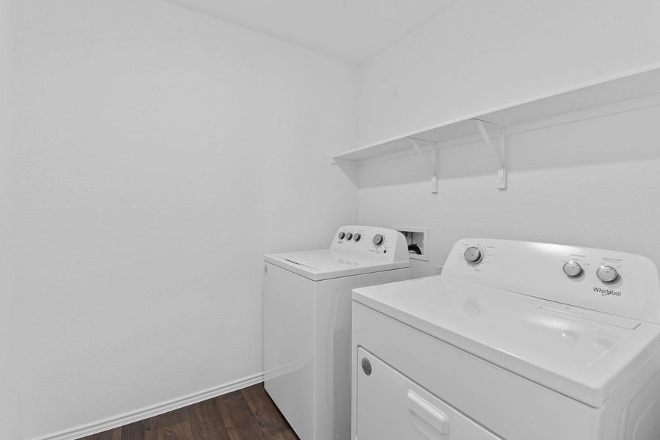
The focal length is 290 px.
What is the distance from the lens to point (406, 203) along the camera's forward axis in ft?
6.28

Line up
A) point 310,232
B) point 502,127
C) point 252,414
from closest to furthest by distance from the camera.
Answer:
point 502,127
point 252,414
point 310,232

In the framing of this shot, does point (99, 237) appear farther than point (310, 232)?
No

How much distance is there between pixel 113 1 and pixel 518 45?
2.00m

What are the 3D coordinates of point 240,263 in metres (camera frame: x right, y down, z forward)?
(-0.57, 0.28, 1.86)

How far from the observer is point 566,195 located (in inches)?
46.6

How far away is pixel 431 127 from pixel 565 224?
698 millimetres

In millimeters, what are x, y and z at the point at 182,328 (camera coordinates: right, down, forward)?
(-856, 630, 1702)

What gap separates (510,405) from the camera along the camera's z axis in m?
0.62

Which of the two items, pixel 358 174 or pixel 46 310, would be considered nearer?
pixel 46 310

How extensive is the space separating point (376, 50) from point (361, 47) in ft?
0.41

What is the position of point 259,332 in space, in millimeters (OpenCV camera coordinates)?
(-470, 747, 1941)

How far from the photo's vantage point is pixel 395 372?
916 mm

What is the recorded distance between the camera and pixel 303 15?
5.65 ft

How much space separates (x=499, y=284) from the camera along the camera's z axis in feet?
3.73

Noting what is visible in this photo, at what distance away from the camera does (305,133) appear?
2.09 metres

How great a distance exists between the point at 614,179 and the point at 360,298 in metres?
1.02

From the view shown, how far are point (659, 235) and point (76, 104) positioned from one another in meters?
2.46

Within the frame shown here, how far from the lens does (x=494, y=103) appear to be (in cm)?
143

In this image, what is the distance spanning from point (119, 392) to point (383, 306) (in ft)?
5.09

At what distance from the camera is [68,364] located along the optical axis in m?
1.44

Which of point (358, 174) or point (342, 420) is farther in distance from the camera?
point (358, 174)

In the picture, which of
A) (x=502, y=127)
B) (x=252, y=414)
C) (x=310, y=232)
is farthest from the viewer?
(x=310, y=232)
